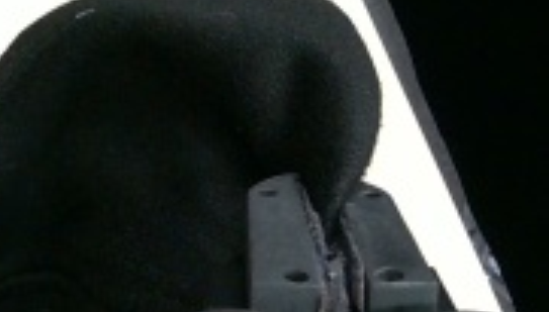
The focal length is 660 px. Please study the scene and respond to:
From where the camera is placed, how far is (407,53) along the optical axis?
5.906ft

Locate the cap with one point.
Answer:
(113, 168)

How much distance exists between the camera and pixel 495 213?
1.561m

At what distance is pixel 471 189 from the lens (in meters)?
1.617

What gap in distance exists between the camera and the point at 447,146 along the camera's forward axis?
1.679 meters

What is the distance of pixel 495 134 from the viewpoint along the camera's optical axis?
153.7 cm

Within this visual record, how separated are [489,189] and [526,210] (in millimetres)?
108

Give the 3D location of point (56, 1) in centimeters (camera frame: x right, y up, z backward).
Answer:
(-16.4, 11.6, -49.8)

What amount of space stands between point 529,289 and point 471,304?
98.7cm

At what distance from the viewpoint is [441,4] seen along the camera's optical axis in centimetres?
162.9

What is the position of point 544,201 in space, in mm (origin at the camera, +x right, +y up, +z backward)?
(588, -101, -1446)

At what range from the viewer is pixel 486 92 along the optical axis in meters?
1.545

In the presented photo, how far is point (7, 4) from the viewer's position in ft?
1.558
